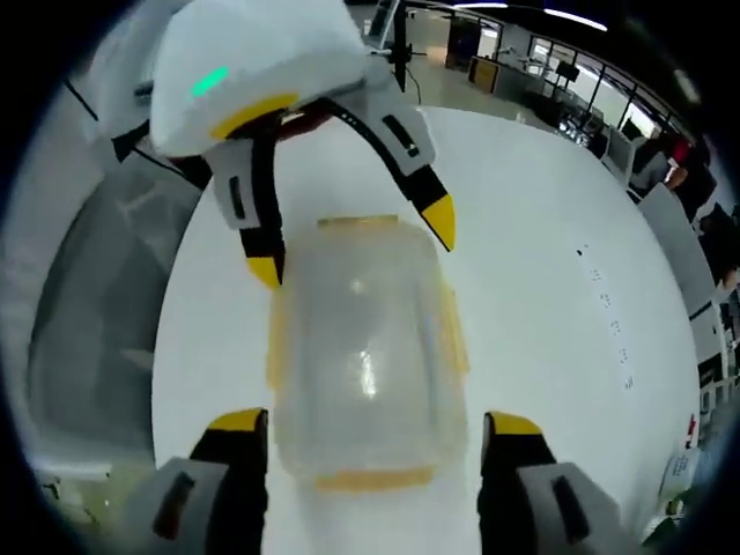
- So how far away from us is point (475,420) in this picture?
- About 17.8 cm from the camera.
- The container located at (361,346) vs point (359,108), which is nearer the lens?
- It's point (359,108).
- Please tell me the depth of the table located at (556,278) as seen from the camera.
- Roughly 24.3 cm from the viewpoint.
